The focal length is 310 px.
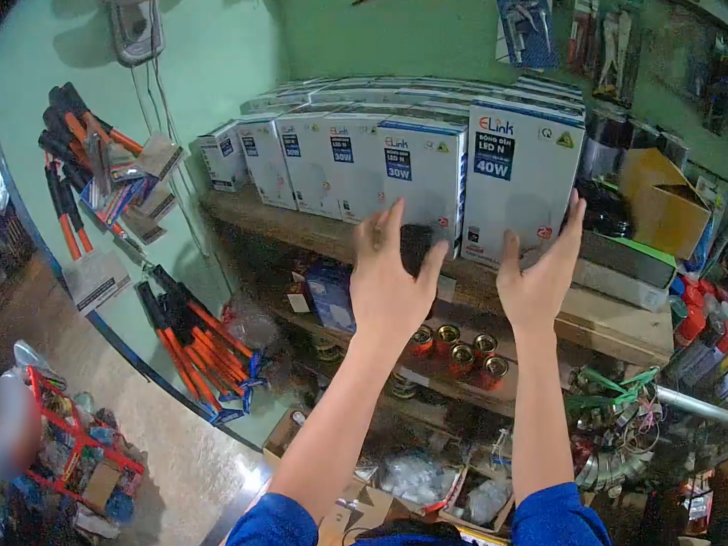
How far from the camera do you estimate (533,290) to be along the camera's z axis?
0.290 m

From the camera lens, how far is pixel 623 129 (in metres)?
0.327

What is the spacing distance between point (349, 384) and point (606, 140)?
0.536m

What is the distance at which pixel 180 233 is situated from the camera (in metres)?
0.710

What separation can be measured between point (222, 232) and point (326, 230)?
302mm

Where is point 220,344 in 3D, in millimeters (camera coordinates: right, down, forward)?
(-407, 192, 779)

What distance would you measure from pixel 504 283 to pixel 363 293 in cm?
15.5

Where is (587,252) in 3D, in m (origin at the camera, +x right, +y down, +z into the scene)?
(0.279, -0.030, 0.312)

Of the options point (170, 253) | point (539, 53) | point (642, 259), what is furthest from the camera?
point (170, 253)

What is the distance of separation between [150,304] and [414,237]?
2.157ft

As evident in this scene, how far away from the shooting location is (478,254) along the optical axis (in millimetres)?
388

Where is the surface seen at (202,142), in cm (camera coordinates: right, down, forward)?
(-39.1, -31.3, 61.5)

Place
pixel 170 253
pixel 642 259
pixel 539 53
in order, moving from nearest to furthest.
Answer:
pixel 642 259 → pixel 539 53 → pixel 170 253

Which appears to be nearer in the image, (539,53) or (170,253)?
(539,53)

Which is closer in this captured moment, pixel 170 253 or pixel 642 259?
pixel 642 259

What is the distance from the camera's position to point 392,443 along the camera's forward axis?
1021 millimetres

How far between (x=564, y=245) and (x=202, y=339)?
2.652 ft

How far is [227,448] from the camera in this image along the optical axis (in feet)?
4.729

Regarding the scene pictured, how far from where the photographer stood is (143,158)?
1.663 ft

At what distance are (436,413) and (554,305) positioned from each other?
74.0cm

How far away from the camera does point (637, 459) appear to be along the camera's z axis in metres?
0.274

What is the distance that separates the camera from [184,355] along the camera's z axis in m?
0.698
